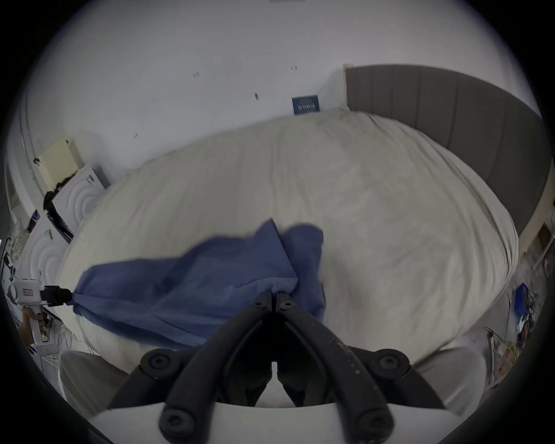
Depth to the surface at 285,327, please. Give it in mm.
The camera is 73 mm from the surface at 285,327.

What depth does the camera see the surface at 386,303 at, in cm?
15.4 cm, roughly.

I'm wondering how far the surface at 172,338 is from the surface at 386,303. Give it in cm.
Approximately 27.8 cm.

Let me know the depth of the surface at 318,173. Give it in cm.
Roughly 34.6 cm.

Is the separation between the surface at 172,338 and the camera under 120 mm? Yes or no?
No

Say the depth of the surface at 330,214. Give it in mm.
About 263 mm from the camera.

